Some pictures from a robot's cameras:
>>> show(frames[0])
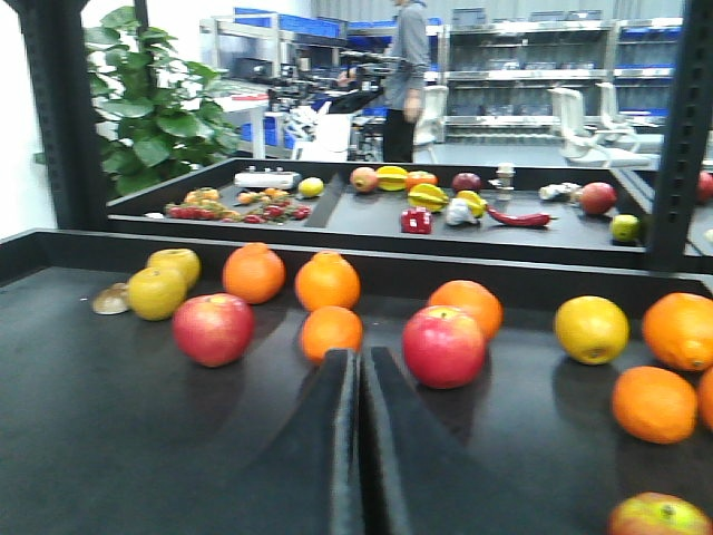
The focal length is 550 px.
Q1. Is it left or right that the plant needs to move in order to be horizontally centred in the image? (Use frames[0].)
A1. right

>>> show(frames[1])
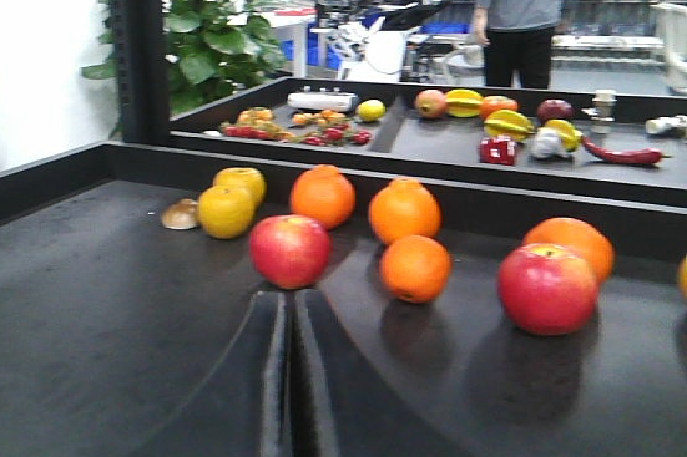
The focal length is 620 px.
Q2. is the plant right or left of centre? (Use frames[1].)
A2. left

